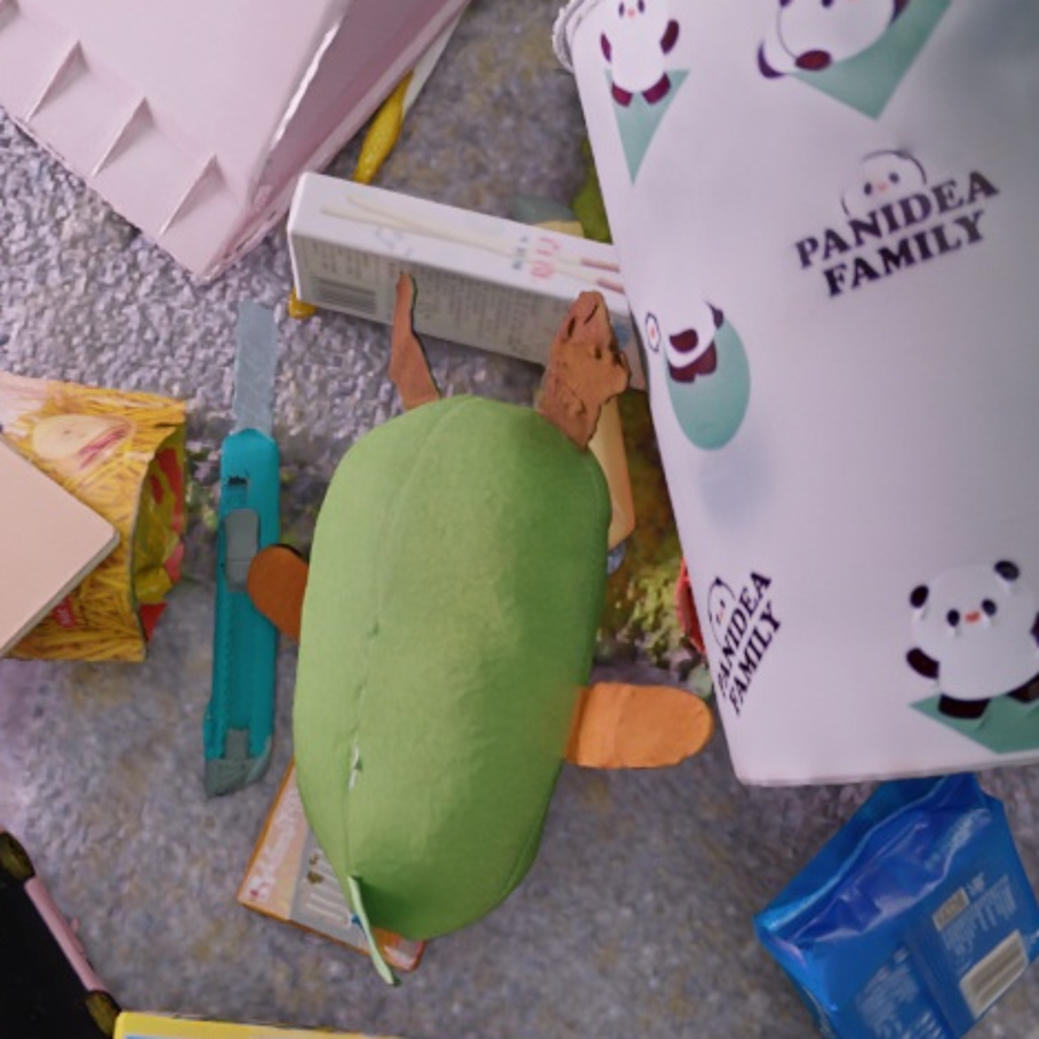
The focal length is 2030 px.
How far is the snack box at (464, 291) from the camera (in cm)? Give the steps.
Edge pixels: (286, 233), (631, 321)
Actual size across the view ≈ 13.7 cm
Size in pixels = √((631 - 286)² + (321 - 233)²) = 356 px
Distance = focal length · actual size / size in pixels = 2030 · 13.7 / 356 = 78.1 cm
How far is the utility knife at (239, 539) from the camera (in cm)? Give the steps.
Edge pixels: (264, 303), (236, 791)
Actual size across the view ≈ 19.6 cm
Size in pixels = √((264 - 236)² + (791 - 303)²) = 489 px
Distance = focal length · actual size / size in pixels = 2030 · 19.6 / 489 = 81.4 cm
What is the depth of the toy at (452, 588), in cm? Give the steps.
Edge pixels: (398, 291), (533, 859)
Actual size across the view ≈ 20.8 cm
Size in pixels = √((533 - 398)² + (859 - 291)²) = 584 px
Distance = focal length · actual size / size in pixels = 2030 · 20.8 / 584 = 72.3 cm
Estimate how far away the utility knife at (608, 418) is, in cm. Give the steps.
Edge pixels: (551, 217), (625, 557)
Actual size across the view ≈ 14.1 cm
Size in pixels = √((625 - 551)² + (557 - 217)²) = 348 px
Distance = focal length · actual size / size in pixels = 2030 · 14.1 / 348 = 82.2 cm
